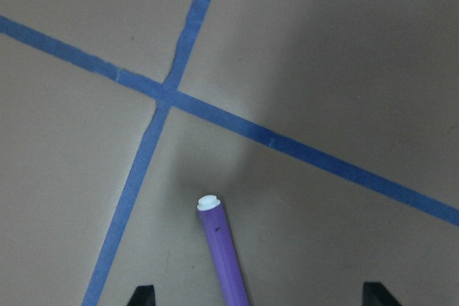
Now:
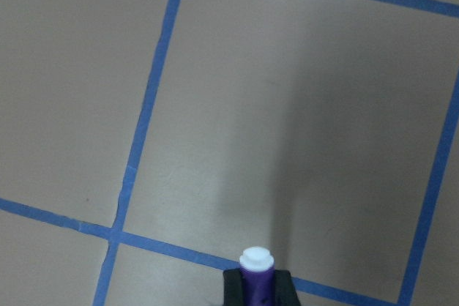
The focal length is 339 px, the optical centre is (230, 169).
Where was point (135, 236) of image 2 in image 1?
[194, 99]
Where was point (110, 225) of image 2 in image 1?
[161, 80]
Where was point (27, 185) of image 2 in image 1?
[45, 4]
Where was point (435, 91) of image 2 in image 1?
out of view
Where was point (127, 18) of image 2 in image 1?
out of view
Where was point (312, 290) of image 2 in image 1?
[409, 199]
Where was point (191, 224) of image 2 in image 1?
[272, 94]
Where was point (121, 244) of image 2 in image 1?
[173, 108]
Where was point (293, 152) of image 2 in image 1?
[432, 13]
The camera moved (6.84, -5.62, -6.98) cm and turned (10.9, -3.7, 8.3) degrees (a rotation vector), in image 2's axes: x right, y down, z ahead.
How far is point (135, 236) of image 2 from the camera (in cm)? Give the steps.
Same point in image 1: (194, 99)
Lens distortion: small
Corrected for the turn = (194, 99) rotated by (-10.9, 3.7, -8.3) degrees = (212, 169)
Parallax in x = 212 − 135 = 77 px
Pixels from centre = 212 − 230 = -18 px
Depth = (focal length × move right − pixels from centre × move ahead) ÷ parallax = (339 × 6.84 − (-18) × (-6.98)) ÷ 77 = (2318.76 − 125.64) ÷ 77 = 2193.12 ÷ 77 = 28.5 cm
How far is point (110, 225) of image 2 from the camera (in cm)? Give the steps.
Same point in image 1: (161, 80)
Lens distortion: small
Corrected for the turn = (161, 80) rotated by (-10.9, 3.7, -8.3) degrees = (178, 156)
Parallax in y = 156 − 225 = -69 px
Pixels from centre = 156 − 169 = -13 px
Depth = (focal length × move down − pixels from centre × move ahead) ÷ parallax = (339 × (-5.62) − (-13) × (-6.98)) ÷ (-69) = (-1905.18 − 90.74) ÷ (-69) = -1995.92 ÷ (-69) = 28.9 cm
